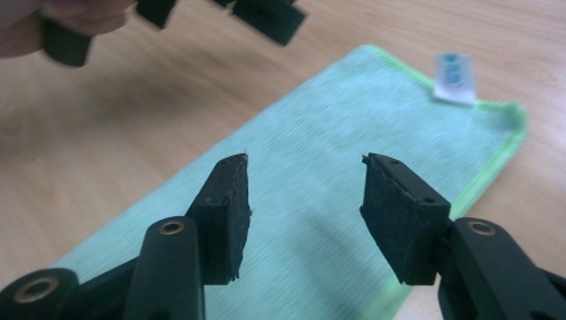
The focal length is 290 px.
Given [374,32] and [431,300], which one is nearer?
[431,300]

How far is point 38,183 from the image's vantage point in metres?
0.180

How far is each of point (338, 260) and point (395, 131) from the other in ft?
0.291

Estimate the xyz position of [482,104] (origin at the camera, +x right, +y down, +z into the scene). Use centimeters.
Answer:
(12.6, -3.5, 18.1)

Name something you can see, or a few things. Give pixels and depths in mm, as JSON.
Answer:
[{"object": "white tag", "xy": [455, 79], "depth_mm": 200}]

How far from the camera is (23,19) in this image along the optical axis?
15.0 centimetres

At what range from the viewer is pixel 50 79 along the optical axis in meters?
0.251

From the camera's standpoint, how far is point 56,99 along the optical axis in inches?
9.13

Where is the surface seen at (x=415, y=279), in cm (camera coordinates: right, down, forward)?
(3.4, 3.0, 7.3)

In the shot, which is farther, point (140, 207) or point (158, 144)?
point (158, 144)

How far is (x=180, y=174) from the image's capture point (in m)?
0.174

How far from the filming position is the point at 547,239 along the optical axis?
5.23 inches

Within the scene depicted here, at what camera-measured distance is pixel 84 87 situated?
0.784ft

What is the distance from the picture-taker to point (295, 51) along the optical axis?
9.62 inches

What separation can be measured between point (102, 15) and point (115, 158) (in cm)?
8.4

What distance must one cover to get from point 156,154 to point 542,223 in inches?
8.40

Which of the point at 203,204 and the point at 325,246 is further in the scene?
the point at 325,246

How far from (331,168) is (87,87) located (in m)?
0.213
